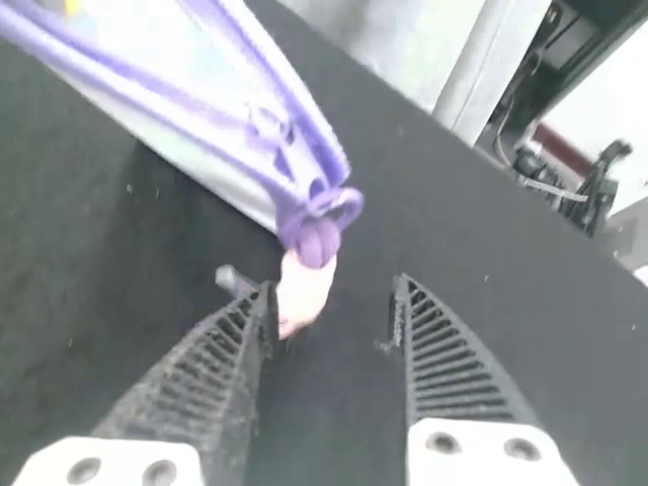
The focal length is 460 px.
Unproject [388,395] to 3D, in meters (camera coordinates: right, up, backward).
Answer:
(0.040, -0.091, -0.263)

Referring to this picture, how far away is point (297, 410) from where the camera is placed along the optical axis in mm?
244

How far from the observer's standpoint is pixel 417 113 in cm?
38.6

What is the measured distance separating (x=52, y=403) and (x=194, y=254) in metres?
0.100

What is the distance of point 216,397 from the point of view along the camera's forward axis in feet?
0.302

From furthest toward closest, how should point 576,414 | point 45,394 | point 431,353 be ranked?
point 576,414 > point 45,394 > point 431,353

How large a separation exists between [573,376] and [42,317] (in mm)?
321

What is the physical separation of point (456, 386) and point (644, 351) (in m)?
0.325

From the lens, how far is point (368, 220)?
31.9 centimetres

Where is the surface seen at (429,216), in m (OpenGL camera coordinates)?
(0.082, 0.014, -0.337)

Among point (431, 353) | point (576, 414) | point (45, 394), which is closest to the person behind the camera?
point (431, 353)

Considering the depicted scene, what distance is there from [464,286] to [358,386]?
0.353 ft

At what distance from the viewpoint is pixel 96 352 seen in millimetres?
228

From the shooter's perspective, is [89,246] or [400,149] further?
[400,149]

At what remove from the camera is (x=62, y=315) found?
0.758 ft

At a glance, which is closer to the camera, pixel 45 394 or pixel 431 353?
pixel 431 353

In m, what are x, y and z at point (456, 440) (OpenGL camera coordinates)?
(0.023, -0.035, -0.078)

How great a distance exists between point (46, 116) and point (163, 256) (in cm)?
11.7

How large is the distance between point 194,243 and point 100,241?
5.0 cm

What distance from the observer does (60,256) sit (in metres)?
0.244

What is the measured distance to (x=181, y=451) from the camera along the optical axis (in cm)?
7.6

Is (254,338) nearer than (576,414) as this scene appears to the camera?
Yes

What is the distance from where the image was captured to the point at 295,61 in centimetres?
37.2
